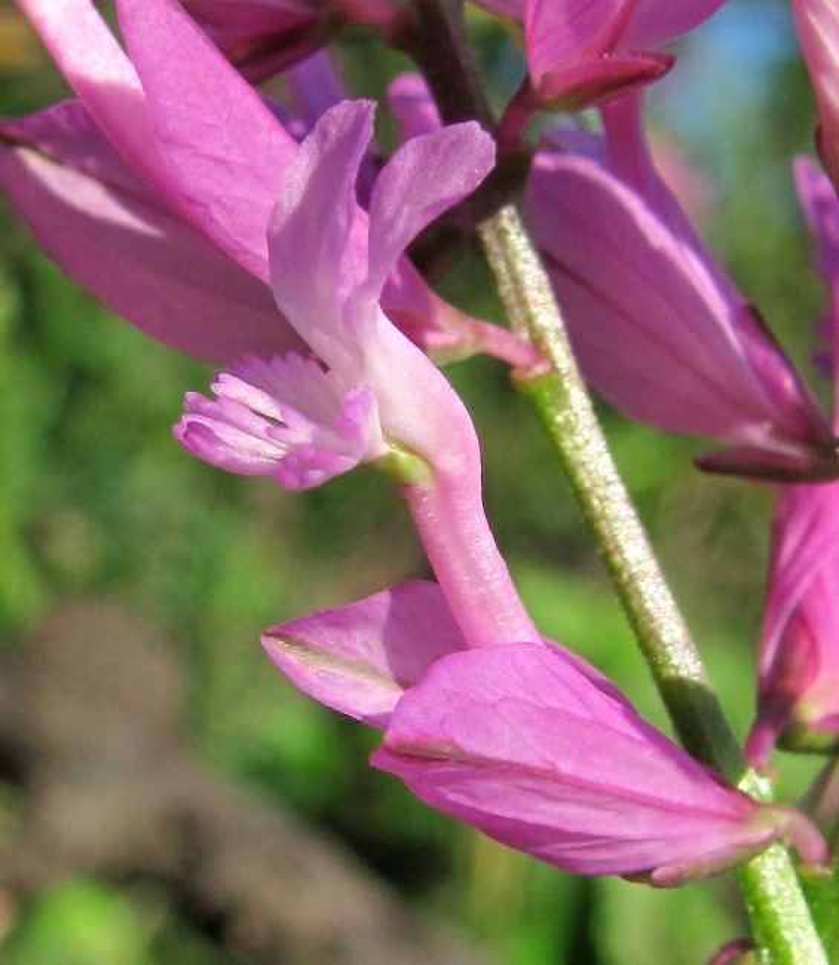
[INFO] viewer distance to the green stem at [605, 496]: 3.9cm
[INFO] viewer distance to the flower tube at [367, 360]: 3.6cm
[INFO] spatial distance the pink flower at [526, 744] to the flower tube at [367, 360]: 0.7cm
[INFO] measured depth of the pink flower at [526, 744]: 3.4cm
